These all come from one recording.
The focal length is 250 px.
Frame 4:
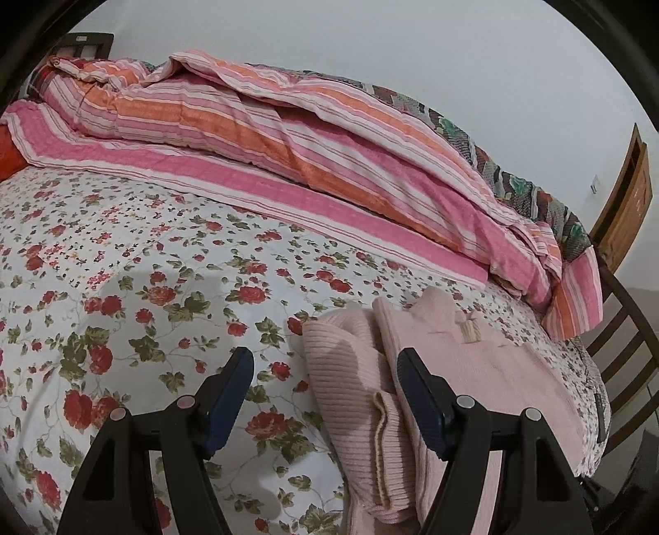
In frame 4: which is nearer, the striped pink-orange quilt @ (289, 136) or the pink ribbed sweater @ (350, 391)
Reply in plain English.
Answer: In the comparison between the striped pink-orange quilt @ (289, 136) and the pink ribbed sweater @ (350, 391), the closer to the camera is the pink ribbed sweater.
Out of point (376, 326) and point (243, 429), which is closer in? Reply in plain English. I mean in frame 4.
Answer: Between point (376, 326) and point (243, 429), the one closer to the camera is point (243, 429).
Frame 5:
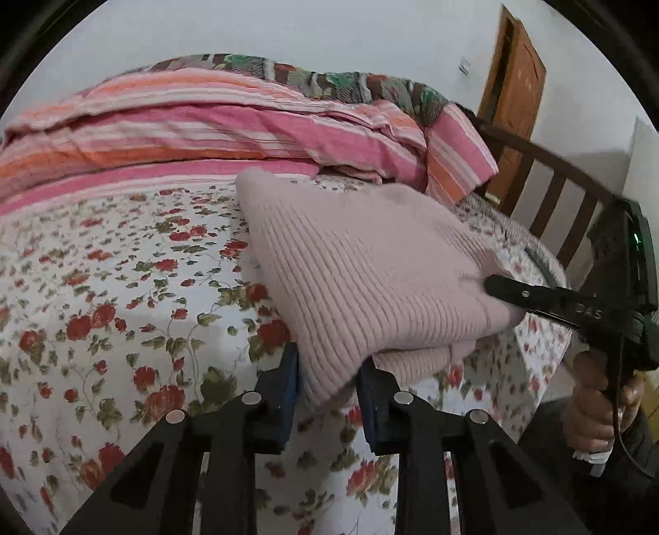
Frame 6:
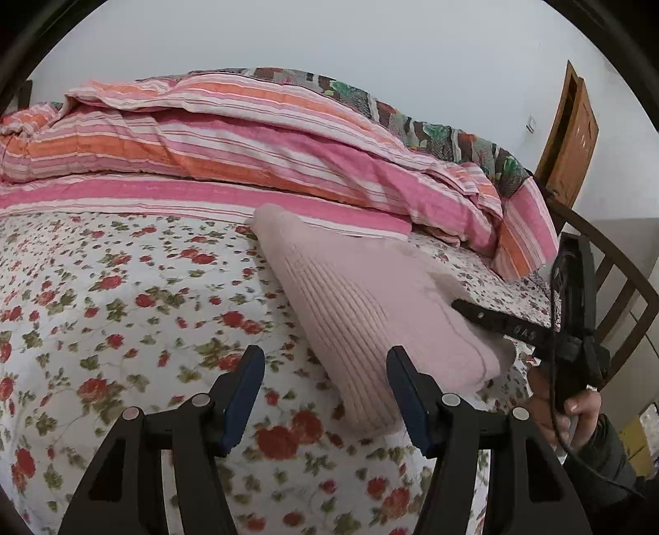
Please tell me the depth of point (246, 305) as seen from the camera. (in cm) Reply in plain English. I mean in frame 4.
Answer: Point (246, 305) appears at a camera distance of 18.8 cm.
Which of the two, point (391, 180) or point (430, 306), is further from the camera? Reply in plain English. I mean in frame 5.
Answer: Checking point (391, 180) against point (430, 306), the farther from the camera turns out to be point (391, 180).
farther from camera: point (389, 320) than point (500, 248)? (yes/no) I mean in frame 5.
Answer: no
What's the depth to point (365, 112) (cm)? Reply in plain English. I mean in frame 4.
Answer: Point (365, 112) appears at a camera distance of 33.9 cm.
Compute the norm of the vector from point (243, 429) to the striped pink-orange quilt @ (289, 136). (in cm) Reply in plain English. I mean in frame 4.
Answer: The estimated distance from the striped pink-orange quilt @ (289, 136) to point (243, 429) is 36.8 cm.
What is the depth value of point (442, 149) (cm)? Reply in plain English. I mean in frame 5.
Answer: The distance between the lens and point (442, 149) is 51.8 cm.
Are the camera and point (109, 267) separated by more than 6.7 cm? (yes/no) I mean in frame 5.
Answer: yes
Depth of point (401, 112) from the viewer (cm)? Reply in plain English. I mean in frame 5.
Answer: The z-distance from the camera to point (401, 112) is 53.9 cm.
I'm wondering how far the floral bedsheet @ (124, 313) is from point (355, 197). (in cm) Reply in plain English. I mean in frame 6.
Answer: A string stretched from point (355, 197) to the floral bedsheet @ (124, 313) would measure 41.9 cm.
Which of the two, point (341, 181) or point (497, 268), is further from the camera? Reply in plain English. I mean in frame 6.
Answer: Between point (341, 181) and point (497, 268), the one lying at greater depth is point (497, 268).
